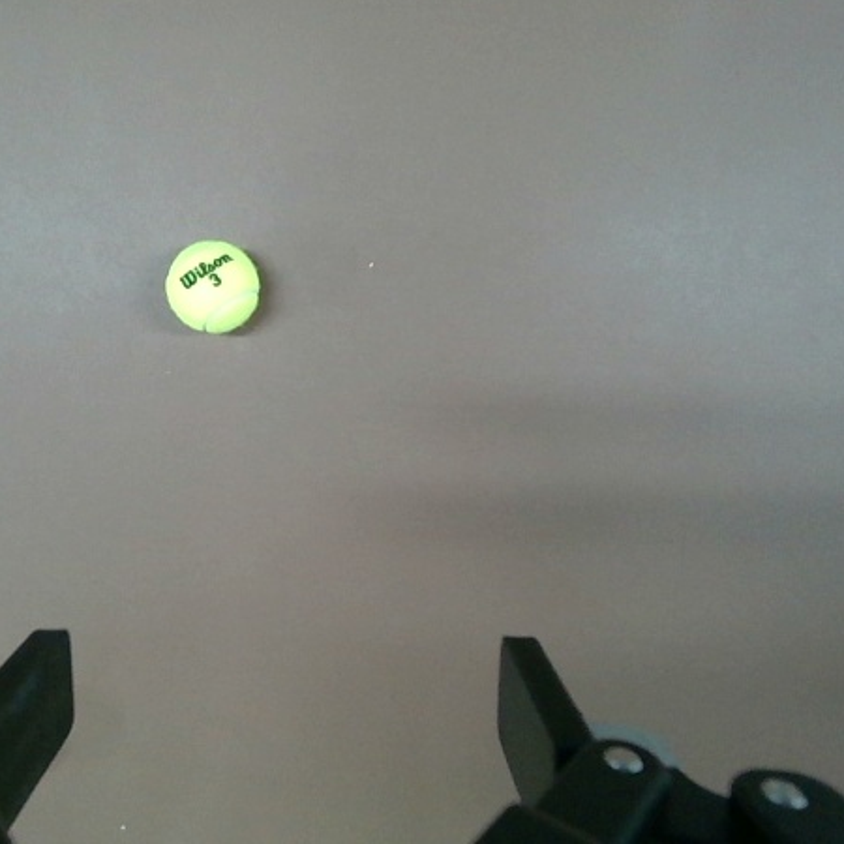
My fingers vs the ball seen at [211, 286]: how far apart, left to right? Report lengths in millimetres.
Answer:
76 millimetres left
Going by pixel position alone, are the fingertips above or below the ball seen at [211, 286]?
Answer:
below
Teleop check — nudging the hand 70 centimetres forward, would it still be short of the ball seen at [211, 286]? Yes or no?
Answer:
no
